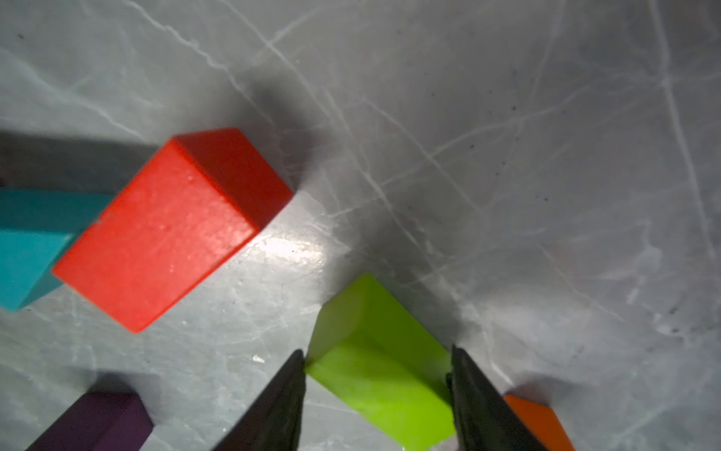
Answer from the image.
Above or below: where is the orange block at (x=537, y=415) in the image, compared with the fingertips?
Below.

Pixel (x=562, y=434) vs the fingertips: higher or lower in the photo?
Lower.

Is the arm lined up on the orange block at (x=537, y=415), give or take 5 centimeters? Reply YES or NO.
NO.

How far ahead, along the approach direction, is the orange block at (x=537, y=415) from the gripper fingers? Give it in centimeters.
1.3

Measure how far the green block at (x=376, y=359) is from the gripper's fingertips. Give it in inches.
0.5

